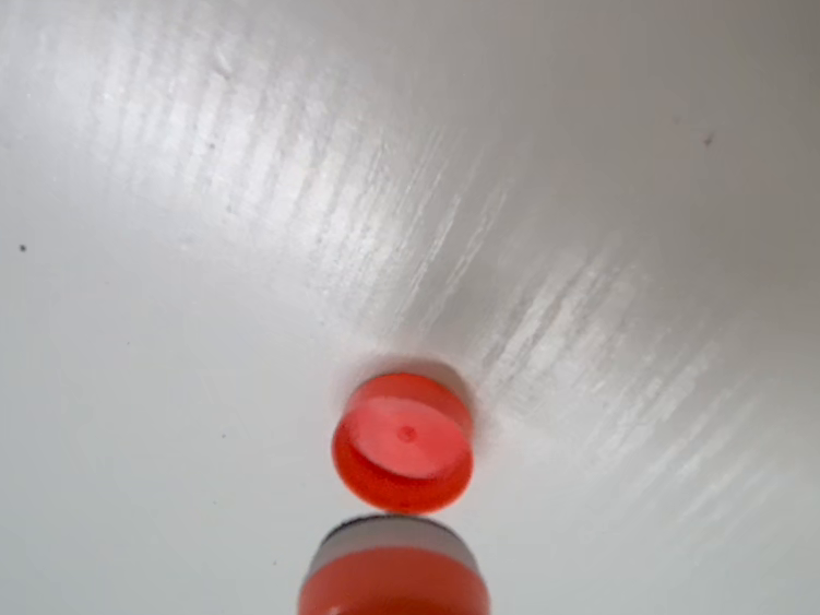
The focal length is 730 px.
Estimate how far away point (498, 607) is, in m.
0.16
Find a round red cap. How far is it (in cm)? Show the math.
Location: (401, 441)
Endpoints: (333, 443), (470, 443)
Size in the image = 470 - 333 = 137 px
Actual size ≈ 2.6 cm
Distance = focal length × actual size / size in the image = 730 × 2.6 / 137 = 13.9 cm
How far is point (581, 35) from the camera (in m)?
0.11
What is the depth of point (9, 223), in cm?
13.2
